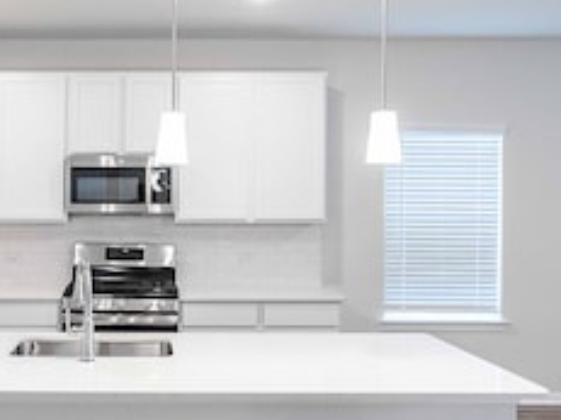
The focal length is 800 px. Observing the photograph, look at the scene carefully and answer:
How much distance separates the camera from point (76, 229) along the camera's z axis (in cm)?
536

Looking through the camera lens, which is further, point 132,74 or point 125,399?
point 132,74

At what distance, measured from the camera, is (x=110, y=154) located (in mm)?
5114

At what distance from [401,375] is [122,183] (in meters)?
2.84

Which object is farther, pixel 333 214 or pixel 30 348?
pixel 333 214

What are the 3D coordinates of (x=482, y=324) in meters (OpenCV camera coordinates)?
(1.39, 0.81, 5.74)

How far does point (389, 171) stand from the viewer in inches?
226

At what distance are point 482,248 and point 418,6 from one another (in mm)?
1901

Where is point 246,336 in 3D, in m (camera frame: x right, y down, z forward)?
(-0.15, 0.55, 3.43)

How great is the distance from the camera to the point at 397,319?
5.70 metres

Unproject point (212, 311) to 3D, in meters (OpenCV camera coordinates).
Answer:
(-0.44, 0.65, 4.98)

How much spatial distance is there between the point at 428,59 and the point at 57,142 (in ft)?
8.67

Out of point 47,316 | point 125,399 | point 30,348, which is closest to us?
point 125,399

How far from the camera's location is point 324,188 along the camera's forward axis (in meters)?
5.36

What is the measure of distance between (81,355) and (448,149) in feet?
11.7

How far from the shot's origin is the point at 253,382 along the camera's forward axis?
2.61 meters

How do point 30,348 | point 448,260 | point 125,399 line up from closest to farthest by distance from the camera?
point 125,399, point 30,348, point 448,260

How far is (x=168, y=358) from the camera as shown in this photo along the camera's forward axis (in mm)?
2933

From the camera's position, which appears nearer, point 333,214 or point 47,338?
point 47,338

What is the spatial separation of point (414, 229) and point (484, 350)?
39.1 inches

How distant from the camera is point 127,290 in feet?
16.9

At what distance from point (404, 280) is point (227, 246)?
129 centimetres

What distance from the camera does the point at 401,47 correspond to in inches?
227
